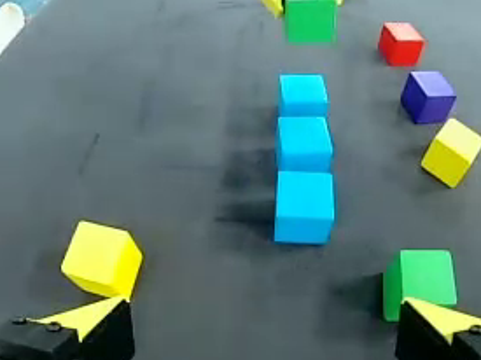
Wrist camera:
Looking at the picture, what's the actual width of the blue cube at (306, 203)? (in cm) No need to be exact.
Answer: 3cm
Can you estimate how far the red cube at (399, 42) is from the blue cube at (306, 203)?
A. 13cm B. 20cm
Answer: B
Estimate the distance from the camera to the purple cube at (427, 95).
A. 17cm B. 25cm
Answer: B
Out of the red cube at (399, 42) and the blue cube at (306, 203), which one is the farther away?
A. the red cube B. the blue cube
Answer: A
